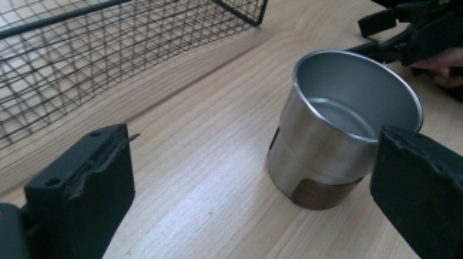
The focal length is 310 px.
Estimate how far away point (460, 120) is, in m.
0.321
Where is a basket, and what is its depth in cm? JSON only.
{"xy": [43, 39], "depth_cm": 28.5}
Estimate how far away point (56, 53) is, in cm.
27.8
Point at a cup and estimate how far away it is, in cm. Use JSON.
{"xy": [349, 97], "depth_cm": 22.9}
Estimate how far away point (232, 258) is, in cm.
19.2
